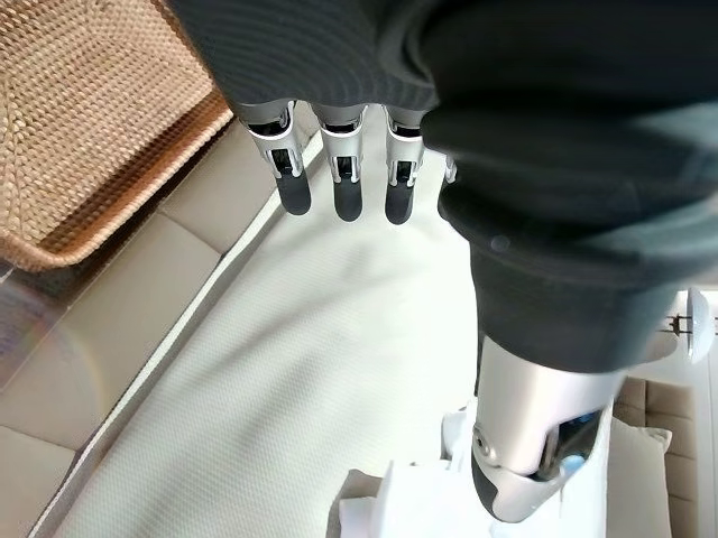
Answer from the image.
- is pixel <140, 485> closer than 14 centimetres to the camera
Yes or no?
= no
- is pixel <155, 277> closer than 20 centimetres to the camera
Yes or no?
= no
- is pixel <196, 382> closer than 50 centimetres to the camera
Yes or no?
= yes
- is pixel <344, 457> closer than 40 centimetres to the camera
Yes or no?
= yes
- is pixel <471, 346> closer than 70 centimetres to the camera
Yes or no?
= yes
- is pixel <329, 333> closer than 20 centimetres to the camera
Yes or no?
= no
